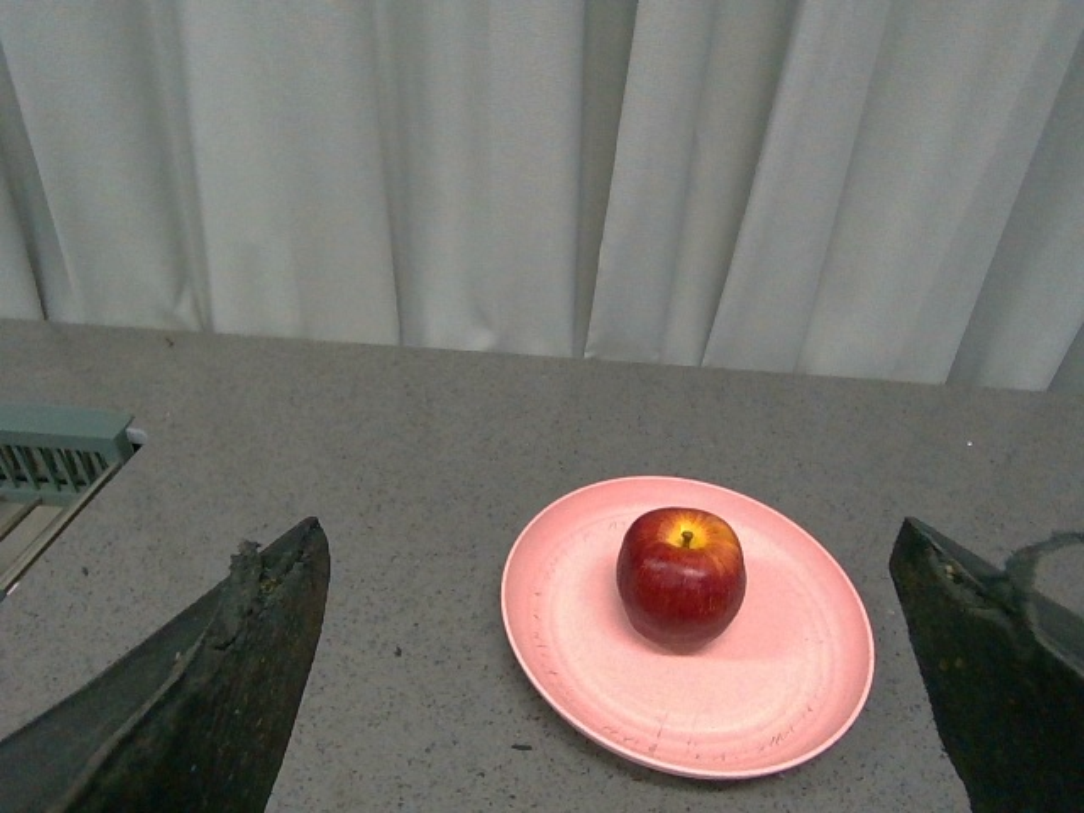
A pointer held at the grey vented fixture should indicate the apple. Which way in the image does it aim horizontally, left or right?
Answer: right
If a robot asked for the leftmost of the apple and the grey vented fixture picked the apple, did it make a mistake?
Answer: yes
If a portrait-mode effect kept the foreground crisp and blurred the background, which of the apple or the grey vented fixture would end up blurrier?
Answer: the grey vented fixture
